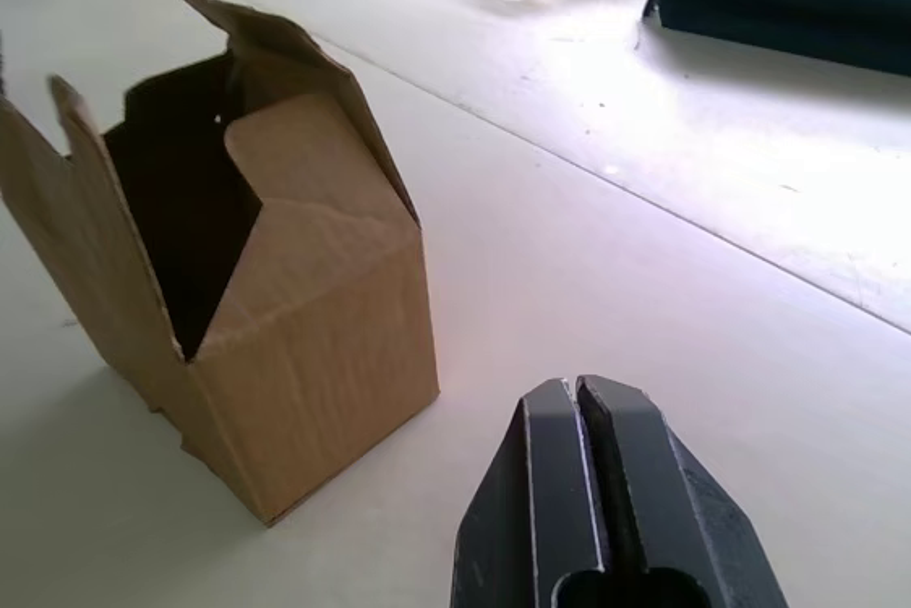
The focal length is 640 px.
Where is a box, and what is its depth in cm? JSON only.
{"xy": [266, 316], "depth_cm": 13.8}
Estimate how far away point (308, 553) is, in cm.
16.1
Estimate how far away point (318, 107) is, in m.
0.15
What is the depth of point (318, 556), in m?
0.16
